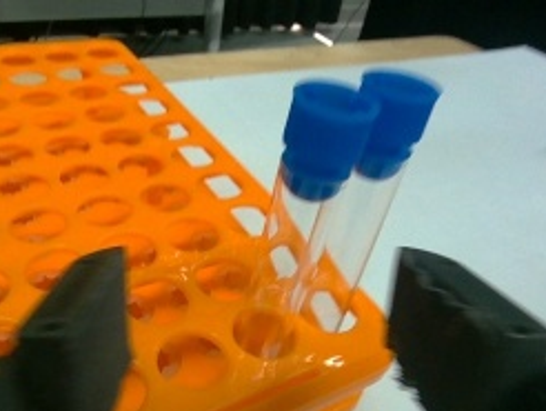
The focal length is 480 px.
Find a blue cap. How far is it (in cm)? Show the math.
Position in the image: (331, 116)
Edge pixels: (300, 197), (341, 84)
Span in pixels = √((341 − 300)² + (197 − 84)²) = 120 px
True span ≈ 2.3 cm
Depth = focal length × true span ÷ span in pixels = 480 × 2.3 ÷ 120 = 9.2 cm
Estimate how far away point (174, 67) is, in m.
0.43
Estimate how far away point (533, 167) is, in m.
0.33
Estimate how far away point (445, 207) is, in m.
0.28
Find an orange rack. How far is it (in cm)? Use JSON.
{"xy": [56, 163], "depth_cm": 18.4}
